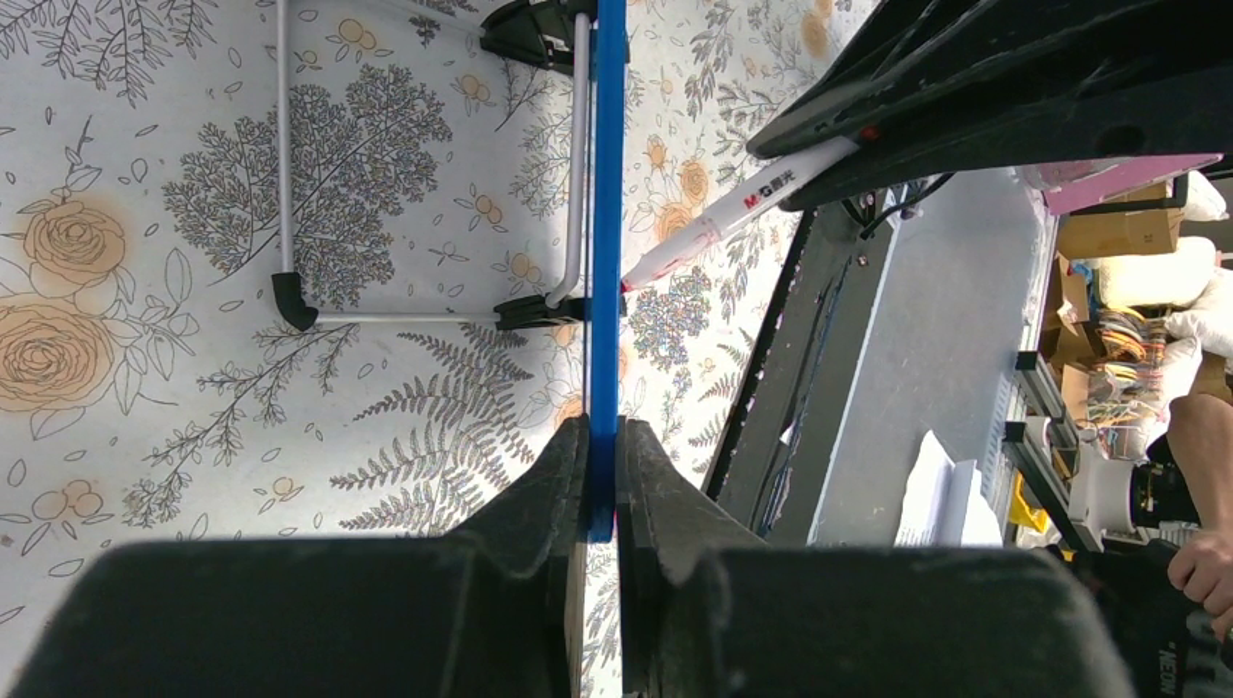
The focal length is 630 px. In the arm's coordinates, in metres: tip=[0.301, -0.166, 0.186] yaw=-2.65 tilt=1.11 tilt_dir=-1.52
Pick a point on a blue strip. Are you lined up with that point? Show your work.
Blue strip: pixel (609, 35)
Going straight down, the gripper lands at: (363, 418)
Gap right in the picture: about -0.016 m (measured parallel to the ground, though from here the point appears right of the landing spot)
Gap up in the picture: about 0.084 m
Picture right, in the arm's axes = (cos(yaw), sin(yaw)) = (cos(-2.65), sin(-2.65)) = (-0.882, -0.472)
Picture up, in the arm's axes = (-sin(yaw), cos(yaw)) = (0.472, -0.882)
Move = gap right * picture right + gap up * picture up = -0.016 * (-0.882, -0.472) + 0.084 * (0.472, -0.882) = (0.054, -0.067) m
Goal = tip + move = (0.301, -0.166) + (0.054, -0.067) = (0.355, -0.233) m
Length of the move = sqrt(0.054^2 + (-0.067)^2) = 0.086 m
Lined up (within 0.02 m)? 0.086 >= 0.02, so no
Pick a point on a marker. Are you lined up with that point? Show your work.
Marker: pixel (742, 204)
Going straight down, the gripper lands at: (363, 418)
Gap right in the picture: about 0.036 m
Gap up in the picture: about 0.060 m
Picture right, in the arm's axes = (cos(yaw), sin(yaw)) = (cos(-2.65), sin(-2.65)) = (-0.882, -0.472)
Picture up, in the arm's axes = (-sin(yaw), cos(yaw)) = (0.472, -0.882)
Move = gap right * picture right + gap up * picture up = 0.036 * (-0.882, -0.472) + 0.060 * (0.472, -0.882) = (-0.003, -0.070) m
Goal = tip + move = (0.301, -0.166) + (-0.003, -0.070) = (0.298, -0.236) m
Length of the move = sqrt((-0.003)^2 + (-0.070)^2) = 0.070 m
Lined up (within 0.02 m)? 0.070 >= 0.02, so no
